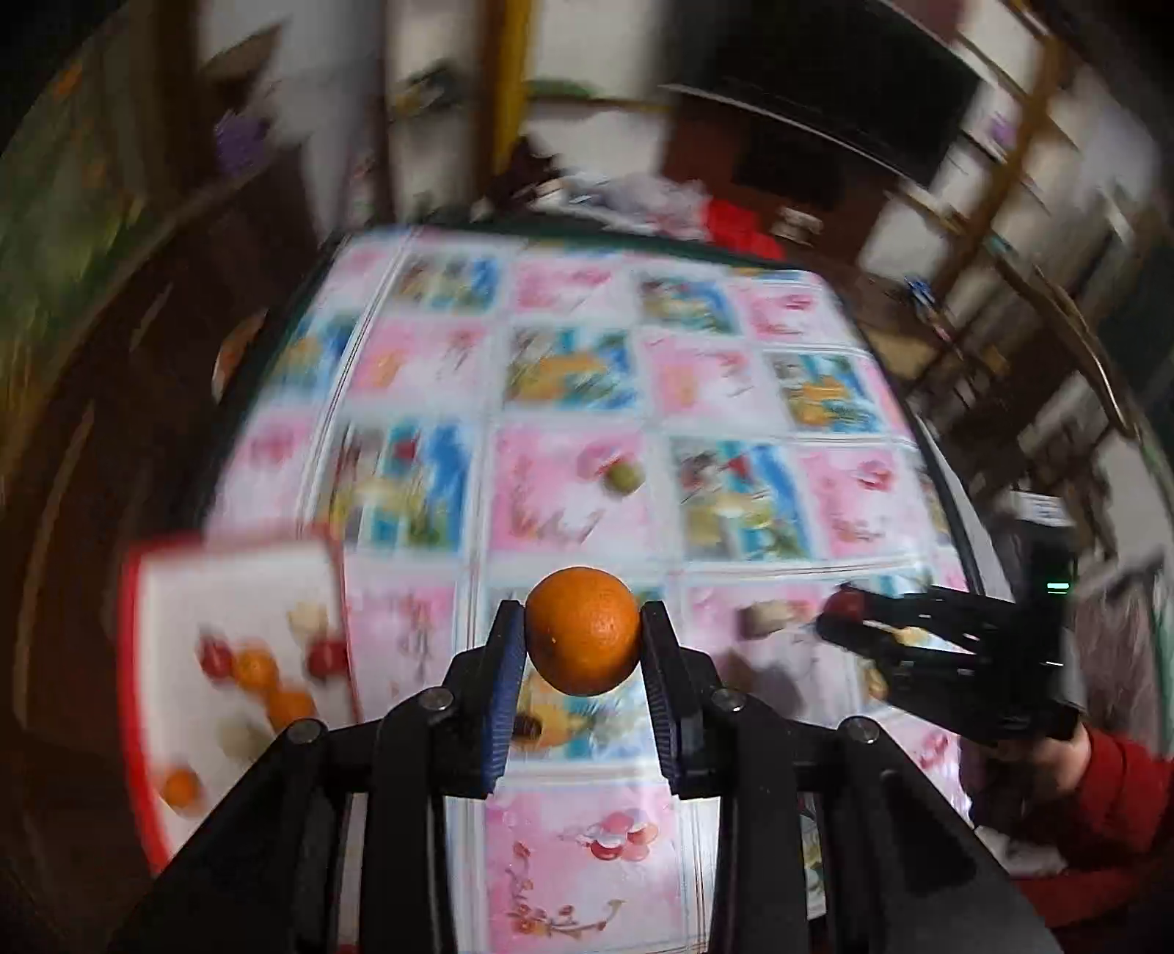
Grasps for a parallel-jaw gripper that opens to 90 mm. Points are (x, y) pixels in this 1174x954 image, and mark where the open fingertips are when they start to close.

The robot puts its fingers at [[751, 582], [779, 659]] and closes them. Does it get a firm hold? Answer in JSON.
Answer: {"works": true}

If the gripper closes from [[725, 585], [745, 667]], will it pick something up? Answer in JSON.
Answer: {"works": false, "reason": "misses"}

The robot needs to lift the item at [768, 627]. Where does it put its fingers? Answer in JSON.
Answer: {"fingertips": [[759, 594], [772, 647]]}

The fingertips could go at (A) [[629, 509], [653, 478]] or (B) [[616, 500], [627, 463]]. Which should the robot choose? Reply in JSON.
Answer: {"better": "B", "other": "slips"}

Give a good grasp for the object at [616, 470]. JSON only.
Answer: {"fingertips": [[615, 511], [624, 451]]}

